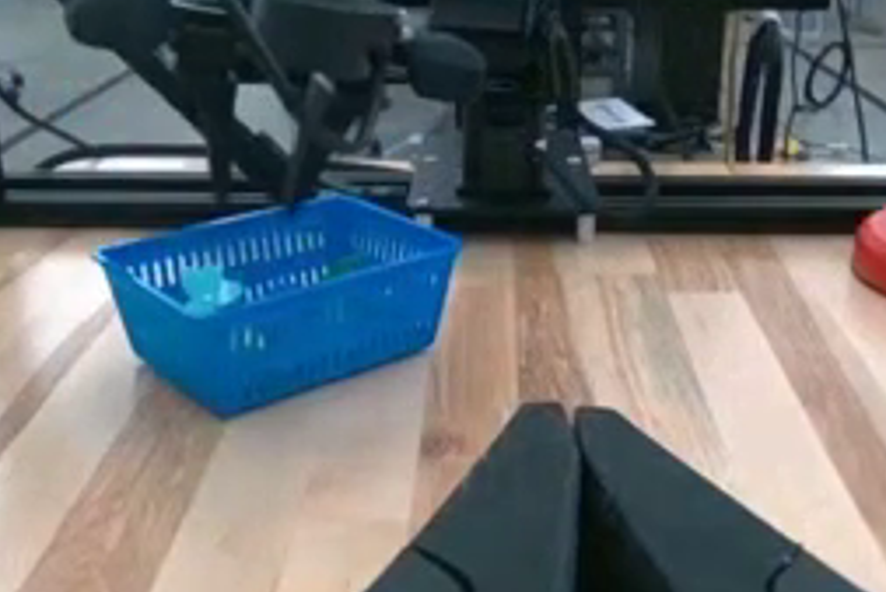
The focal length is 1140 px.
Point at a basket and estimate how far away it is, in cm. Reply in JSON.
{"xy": [309, 338], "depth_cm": 52.2}
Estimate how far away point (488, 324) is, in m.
0.613
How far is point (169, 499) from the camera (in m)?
0.450
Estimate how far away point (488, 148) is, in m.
0.753
